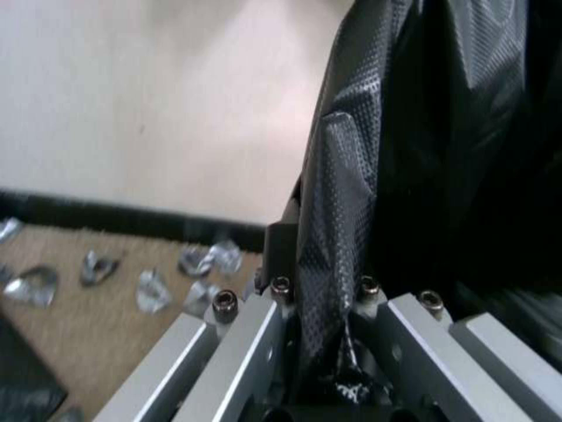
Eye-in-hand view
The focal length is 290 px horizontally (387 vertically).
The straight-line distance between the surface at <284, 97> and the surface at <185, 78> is 13.7 centimetres.
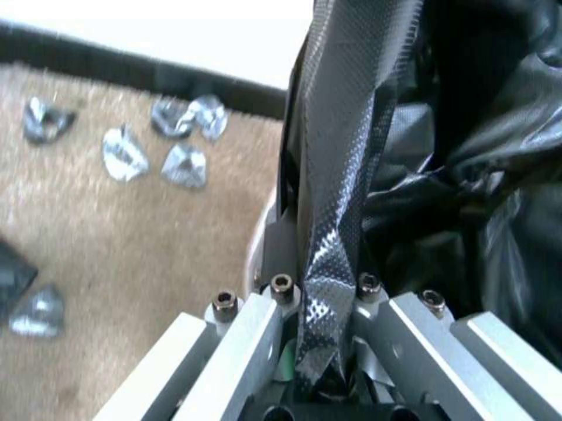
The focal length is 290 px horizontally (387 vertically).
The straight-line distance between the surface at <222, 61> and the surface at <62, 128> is 21.6 centimetres.
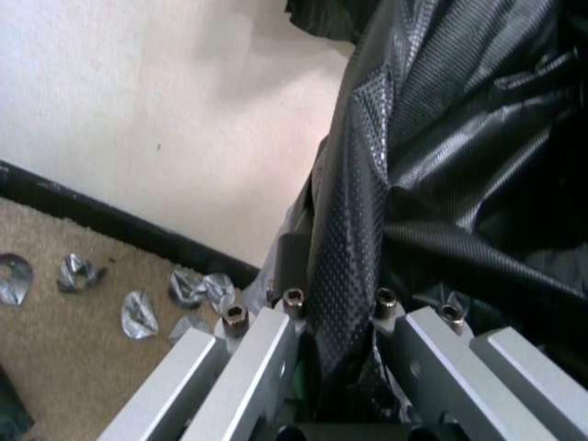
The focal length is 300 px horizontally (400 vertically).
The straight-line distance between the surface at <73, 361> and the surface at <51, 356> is 2.3 centimetres.
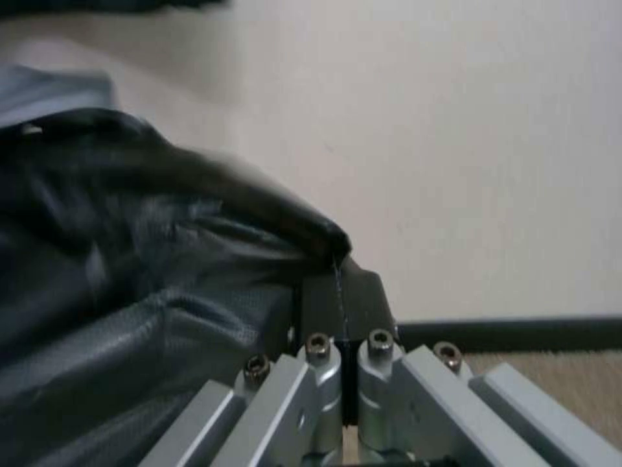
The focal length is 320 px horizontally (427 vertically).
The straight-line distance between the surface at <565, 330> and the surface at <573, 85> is 27.5 centimetres.
